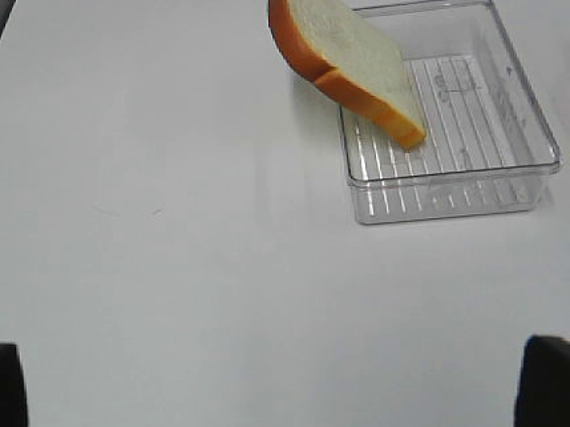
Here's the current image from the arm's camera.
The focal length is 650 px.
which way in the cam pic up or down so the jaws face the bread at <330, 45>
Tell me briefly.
Shift up.

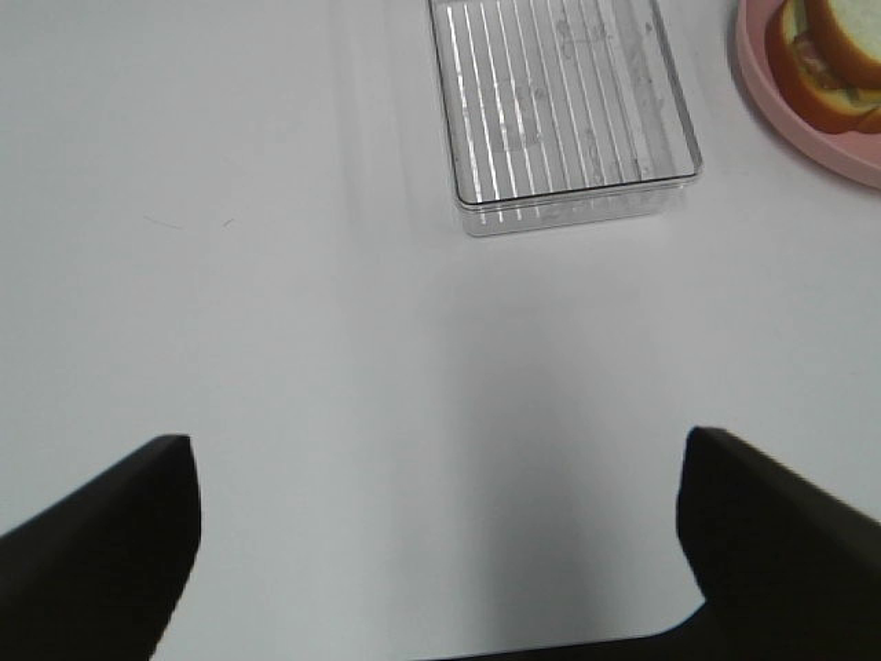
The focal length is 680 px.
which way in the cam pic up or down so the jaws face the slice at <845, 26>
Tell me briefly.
Shift up.

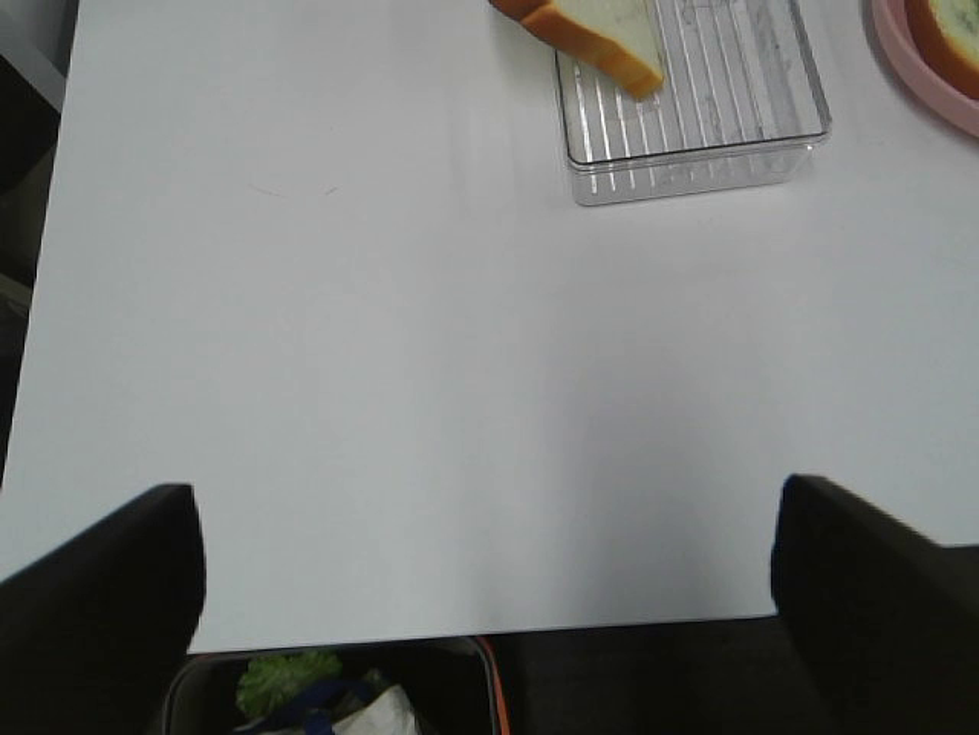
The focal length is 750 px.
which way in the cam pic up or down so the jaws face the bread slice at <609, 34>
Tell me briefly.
Shift up.

